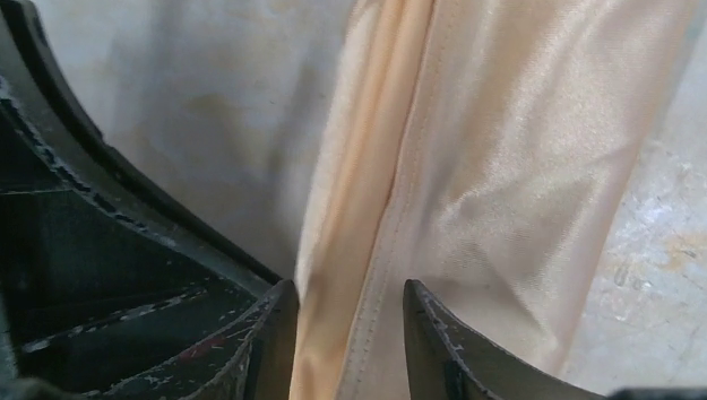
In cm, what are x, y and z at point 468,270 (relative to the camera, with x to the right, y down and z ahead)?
(3.6, 2.2, 15.0)

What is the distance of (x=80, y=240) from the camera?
0.120m

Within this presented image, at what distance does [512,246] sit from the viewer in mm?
145

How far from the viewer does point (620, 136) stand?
0.437 ft

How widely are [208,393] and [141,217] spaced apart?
7.2cm

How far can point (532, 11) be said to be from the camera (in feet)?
0.440

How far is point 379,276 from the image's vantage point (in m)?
0.150

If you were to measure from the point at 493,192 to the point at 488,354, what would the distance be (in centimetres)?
6.6

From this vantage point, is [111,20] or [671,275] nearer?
[671,275]

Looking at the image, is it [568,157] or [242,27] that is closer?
[568,157]

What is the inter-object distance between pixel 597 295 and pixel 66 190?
149 millimetres

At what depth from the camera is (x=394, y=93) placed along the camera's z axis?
14.2 cm

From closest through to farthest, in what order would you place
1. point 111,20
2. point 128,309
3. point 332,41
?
point 128,309 → point 332,41 → point 111,20

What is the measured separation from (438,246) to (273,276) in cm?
6.0

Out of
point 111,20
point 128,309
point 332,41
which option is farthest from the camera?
point 111,20

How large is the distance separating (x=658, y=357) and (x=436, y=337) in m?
0.094

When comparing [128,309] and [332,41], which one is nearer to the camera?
[128,309]

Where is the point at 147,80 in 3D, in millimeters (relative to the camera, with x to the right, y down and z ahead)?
(-74, -43, 178)

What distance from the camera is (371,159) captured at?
0.146m

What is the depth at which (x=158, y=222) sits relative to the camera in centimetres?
13.0

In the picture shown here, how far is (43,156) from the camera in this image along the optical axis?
10.7cm

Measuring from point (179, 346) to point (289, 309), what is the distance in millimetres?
42

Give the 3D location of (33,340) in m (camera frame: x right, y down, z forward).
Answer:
(-0.078, 0.034, 0.118)
